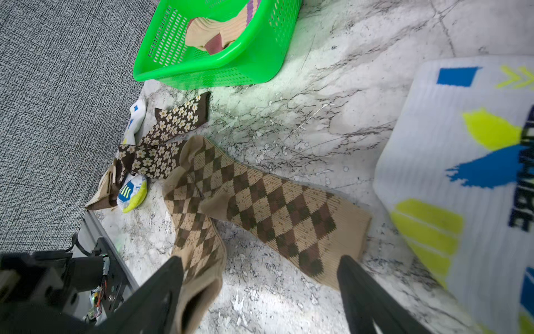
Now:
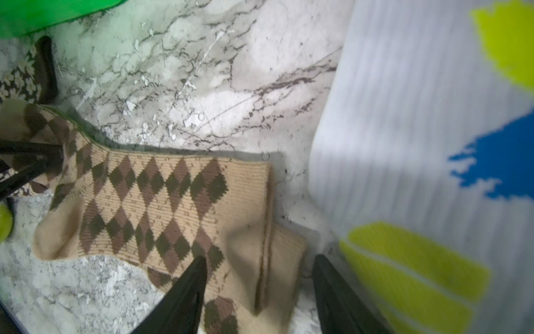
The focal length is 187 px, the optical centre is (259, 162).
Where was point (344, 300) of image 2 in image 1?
on the gripper
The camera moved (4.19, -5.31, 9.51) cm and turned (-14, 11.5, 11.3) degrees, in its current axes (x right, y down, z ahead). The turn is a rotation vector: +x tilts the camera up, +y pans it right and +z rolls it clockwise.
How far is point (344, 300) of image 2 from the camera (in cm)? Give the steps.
In image 1: it moves with the camera, so can't triangulate
Depth: about 6.8 cm
